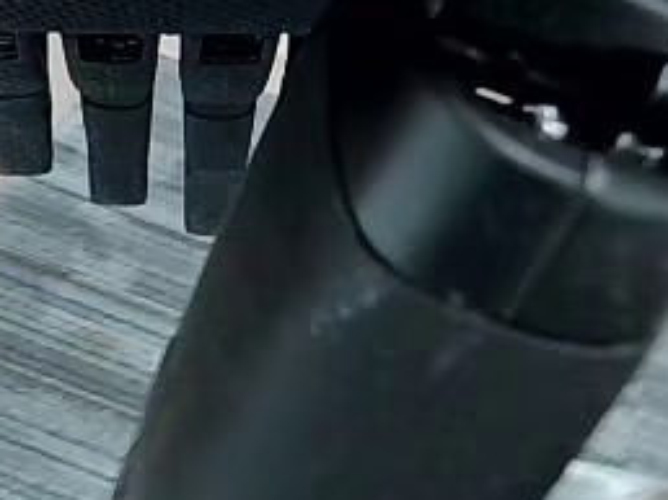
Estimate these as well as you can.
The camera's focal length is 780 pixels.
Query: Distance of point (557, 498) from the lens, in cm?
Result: 12.8
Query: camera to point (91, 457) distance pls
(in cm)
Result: 56.0
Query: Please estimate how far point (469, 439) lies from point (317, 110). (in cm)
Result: 3.0
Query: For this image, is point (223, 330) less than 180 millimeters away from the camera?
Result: yes
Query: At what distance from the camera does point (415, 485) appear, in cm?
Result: 7.5
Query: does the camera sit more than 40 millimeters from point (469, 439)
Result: yes
